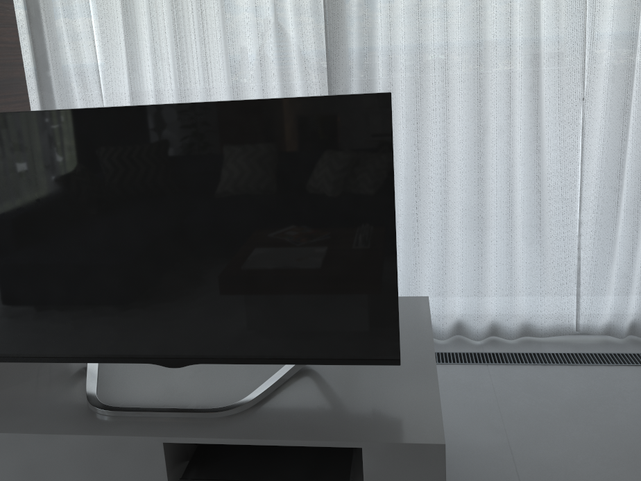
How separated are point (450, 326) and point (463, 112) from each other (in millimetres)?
1025

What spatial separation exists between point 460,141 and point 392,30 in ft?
1.93

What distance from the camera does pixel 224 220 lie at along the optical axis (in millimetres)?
1565

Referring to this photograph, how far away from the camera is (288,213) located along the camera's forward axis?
1537 mm

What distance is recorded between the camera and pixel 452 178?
2786mm

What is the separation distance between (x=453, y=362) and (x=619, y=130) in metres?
1.27

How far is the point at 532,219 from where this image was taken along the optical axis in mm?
2778

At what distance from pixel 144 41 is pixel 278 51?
661 mm

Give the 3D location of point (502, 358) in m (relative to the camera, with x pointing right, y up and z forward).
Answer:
(0.83, -0.54, 2.85)

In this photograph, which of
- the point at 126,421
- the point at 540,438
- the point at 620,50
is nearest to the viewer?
the point at 126,421

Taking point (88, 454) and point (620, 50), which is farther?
point (620, 50)

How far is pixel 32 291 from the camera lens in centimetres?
170

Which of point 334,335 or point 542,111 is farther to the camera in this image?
point 542,111

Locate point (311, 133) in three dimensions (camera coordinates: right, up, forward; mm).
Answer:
(-23, 259, 1469)

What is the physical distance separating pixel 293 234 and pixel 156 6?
5.73 feet

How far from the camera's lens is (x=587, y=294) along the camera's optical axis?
9.42 feet

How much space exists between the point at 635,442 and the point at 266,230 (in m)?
1.58

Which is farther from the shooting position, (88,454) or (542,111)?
(542,111)

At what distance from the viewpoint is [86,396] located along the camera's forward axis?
1.73 meters

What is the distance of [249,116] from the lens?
1477mm

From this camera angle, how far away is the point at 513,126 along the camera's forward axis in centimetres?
267

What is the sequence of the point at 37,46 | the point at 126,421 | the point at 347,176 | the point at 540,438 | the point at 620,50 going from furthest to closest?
the point at 37,46 > the point at 620,50 > the point at 540,438 > the point at 126,421 > the point at 347,176

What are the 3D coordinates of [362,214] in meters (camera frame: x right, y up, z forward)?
(0.10, 0.06, 1.52)
